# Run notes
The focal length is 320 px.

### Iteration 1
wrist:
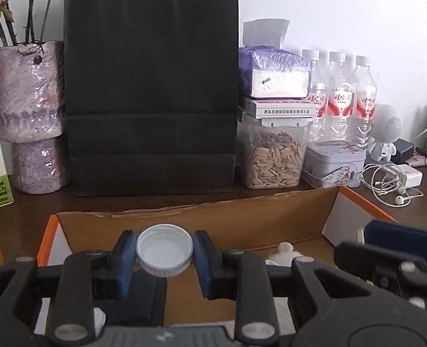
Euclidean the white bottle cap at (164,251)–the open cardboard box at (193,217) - 19.0 centimetres.

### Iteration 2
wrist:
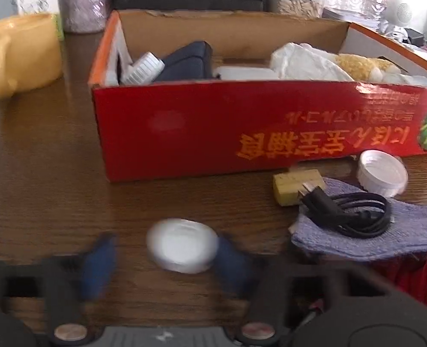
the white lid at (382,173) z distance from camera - 22.1 centimetres.
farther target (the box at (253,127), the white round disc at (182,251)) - The box.
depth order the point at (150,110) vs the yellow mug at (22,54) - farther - The yellow mug at (22,54).
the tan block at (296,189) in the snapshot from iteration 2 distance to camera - 20.0 centimetres.
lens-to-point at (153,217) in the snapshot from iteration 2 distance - 18.9 centimetres.
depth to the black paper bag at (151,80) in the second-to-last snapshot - 43.8 centimetres.
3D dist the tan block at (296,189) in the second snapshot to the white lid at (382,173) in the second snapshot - 8.0 centimetres.
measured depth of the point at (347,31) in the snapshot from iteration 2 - 40.5 centimetres.
